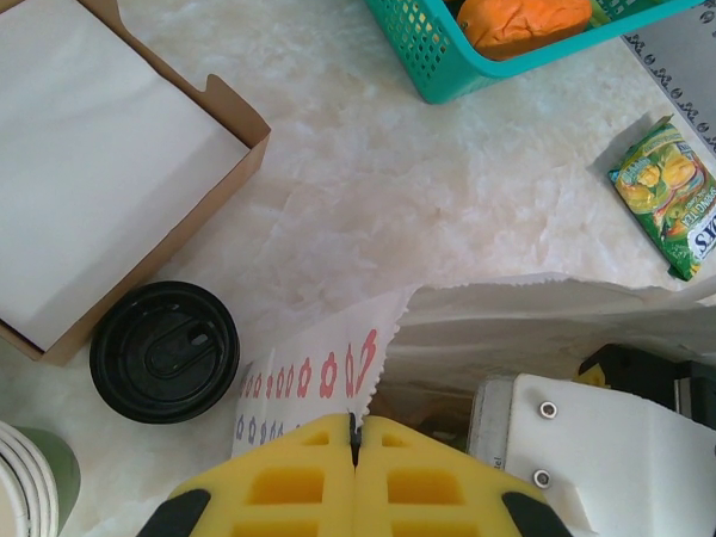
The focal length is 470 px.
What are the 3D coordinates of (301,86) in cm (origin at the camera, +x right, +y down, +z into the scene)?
(-5.0, -16.1, 41.5)

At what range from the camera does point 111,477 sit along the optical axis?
29.6cm

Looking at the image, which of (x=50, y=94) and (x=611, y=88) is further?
(x=611, y=88)

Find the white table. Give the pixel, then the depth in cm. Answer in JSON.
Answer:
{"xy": [372, 183], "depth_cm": 41.4}

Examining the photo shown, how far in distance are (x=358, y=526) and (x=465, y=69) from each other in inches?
14.86

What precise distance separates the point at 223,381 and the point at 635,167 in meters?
0.459

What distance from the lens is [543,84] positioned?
51.6 centimetres

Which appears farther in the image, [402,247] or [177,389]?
[402,247]

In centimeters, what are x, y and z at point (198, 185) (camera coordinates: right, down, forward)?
(-11.9, -6.2, 34.8)

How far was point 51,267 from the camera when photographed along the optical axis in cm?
30.0

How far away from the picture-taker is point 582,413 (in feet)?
0.470

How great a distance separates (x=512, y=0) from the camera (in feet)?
1.321

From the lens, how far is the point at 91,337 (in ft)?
1.006

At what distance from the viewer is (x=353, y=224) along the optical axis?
39.8cm

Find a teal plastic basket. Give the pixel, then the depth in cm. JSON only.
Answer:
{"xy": [418, 49], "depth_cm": 41.5}

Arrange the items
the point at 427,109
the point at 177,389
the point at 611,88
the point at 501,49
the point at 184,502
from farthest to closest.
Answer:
the point at 611,88
the point at 427,109
the point at 501,49
the point at 177,389
the point at 184,502

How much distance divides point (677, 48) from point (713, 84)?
0.066m

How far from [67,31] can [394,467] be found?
404 millimetres

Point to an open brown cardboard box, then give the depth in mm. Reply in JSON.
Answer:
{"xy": [86, 171], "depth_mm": 322}

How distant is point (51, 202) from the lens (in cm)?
31.0
